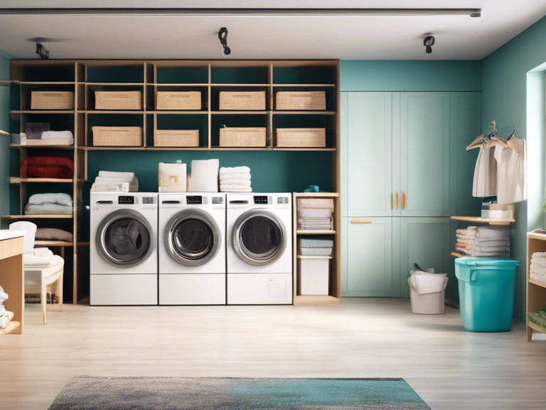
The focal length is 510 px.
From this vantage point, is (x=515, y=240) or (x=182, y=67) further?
(x=182, y=67)

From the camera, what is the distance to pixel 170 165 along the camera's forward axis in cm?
489

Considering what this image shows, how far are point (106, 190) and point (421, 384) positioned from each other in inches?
132

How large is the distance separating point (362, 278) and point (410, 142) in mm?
1450

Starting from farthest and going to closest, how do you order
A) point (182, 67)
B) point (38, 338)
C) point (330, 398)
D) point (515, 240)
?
point (182, 67) > point (515, 240) > point (38, 338) > point (330, 398)

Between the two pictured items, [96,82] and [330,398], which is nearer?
[330,398]

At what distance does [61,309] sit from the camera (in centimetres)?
456

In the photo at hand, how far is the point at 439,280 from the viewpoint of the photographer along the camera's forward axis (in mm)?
4599

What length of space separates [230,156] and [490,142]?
2.51 metres

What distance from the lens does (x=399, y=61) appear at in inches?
206

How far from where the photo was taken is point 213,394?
8.08 feet

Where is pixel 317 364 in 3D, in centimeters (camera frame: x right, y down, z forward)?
(26, 94, 303)

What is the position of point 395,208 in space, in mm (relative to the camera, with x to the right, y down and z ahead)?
(1233, 40, 5201)

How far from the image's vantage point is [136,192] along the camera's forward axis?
490 cm

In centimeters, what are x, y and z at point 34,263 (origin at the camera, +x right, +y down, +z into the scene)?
(-190, 46, 402)

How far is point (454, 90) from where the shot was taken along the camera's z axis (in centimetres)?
522

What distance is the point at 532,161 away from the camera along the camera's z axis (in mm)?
4221

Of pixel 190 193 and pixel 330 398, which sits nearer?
pixel 330 398

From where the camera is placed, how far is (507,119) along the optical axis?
15.1 ft

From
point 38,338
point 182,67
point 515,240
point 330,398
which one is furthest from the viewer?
point 182,67

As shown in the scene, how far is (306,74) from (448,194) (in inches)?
75.8

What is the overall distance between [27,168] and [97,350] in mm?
2471

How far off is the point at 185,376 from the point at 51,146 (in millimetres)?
3108
